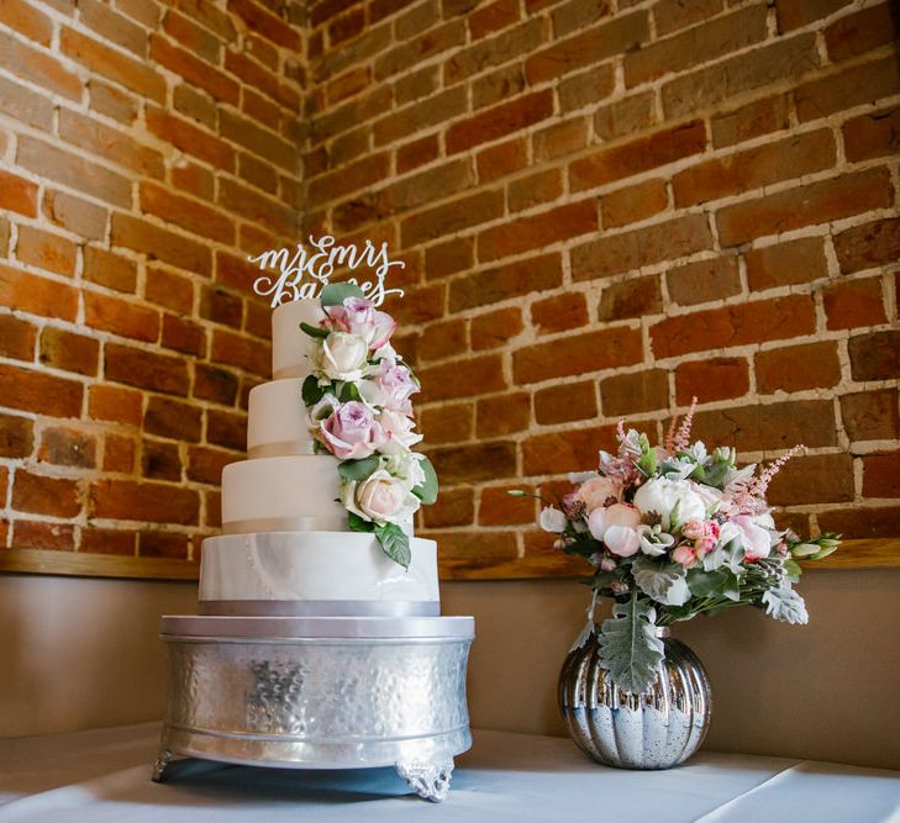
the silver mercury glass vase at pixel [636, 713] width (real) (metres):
0.18
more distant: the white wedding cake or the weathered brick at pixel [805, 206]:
weathered brick
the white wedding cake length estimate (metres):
0.36
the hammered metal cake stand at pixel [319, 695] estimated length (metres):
0.32
